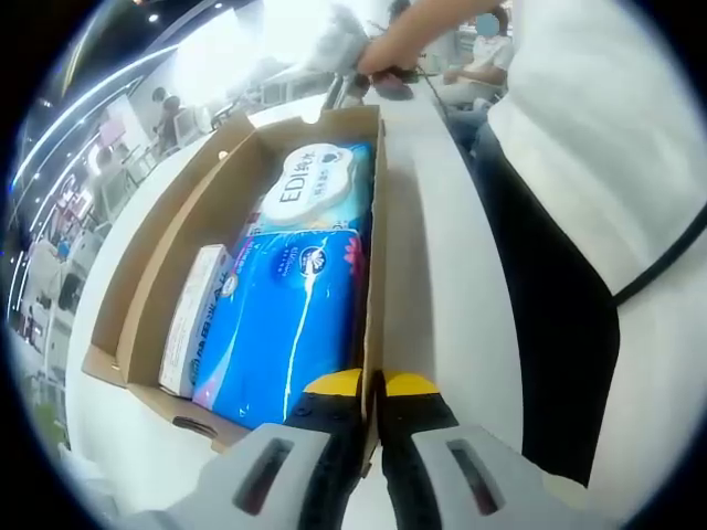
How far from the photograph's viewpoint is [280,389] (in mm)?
100

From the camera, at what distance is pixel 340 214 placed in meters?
0.166

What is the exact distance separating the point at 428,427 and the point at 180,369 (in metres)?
0.145

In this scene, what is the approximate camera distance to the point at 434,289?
0.183 meters

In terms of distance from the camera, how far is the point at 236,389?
10.2 centimetres

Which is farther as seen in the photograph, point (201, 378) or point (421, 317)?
point (421, 317)

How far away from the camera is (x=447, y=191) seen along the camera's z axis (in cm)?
24.2

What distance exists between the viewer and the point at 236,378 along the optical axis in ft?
0.345

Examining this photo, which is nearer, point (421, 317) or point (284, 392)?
point (284, 392)

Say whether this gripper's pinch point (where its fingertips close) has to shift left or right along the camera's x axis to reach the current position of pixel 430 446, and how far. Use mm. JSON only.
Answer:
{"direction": "right", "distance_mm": 20}

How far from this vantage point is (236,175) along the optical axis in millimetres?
200

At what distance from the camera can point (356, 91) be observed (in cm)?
25.1

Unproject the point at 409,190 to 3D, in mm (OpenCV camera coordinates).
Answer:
(48, -89, 249)

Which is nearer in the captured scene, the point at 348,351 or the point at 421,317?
the point at 348,351

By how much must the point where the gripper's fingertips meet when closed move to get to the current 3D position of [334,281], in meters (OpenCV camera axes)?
(-0.016, -0.044, 0.007)

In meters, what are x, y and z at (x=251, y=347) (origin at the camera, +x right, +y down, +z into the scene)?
(-0.064, 0.043, 0.114)

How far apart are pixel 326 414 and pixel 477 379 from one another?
4.73 inches

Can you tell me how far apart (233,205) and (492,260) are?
0.249 metres

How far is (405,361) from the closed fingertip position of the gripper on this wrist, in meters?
0.047

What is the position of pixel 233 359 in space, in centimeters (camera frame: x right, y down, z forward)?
(-7.6, 5.1, 11.1)

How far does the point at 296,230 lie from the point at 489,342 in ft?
0.538

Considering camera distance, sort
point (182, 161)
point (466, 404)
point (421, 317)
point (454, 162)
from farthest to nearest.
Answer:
point (182, 161) → point (454, 162) → point (421, 317) → point (466, 404)

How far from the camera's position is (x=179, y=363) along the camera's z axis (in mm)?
105

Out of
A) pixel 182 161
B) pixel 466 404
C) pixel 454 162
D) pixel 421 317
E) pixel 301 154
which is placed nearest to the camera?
pixel 466 404

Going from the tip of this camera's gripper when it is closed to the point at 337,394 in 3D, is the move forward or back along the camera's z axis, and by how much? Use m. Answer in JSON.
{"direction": "back", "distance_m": 0.039}

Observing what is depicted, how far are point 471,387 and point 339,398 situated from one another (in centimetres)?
10.6

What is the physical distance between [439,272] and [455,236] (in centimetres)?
4.3
